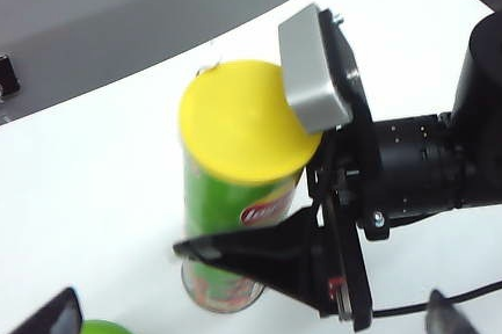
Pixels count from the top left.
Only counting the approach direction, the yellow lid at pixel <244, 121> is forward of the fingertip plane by fourteen centimetres.
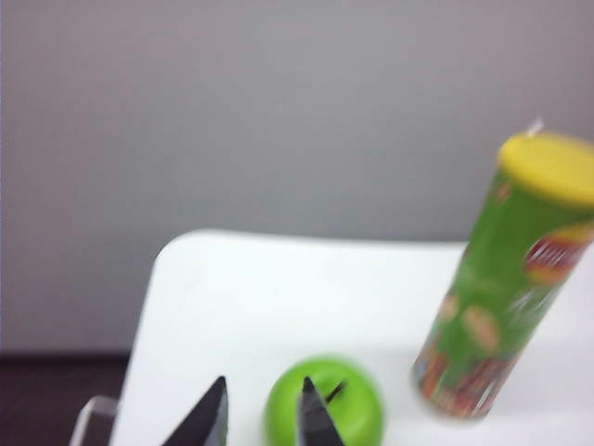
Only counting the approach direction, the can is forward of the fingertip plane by fifteen centimetres.
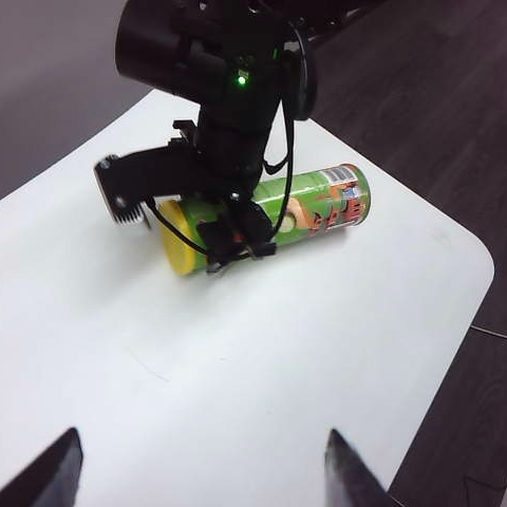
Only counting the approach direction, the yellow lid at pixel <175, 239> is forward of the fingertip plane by thirty-one centimetres.
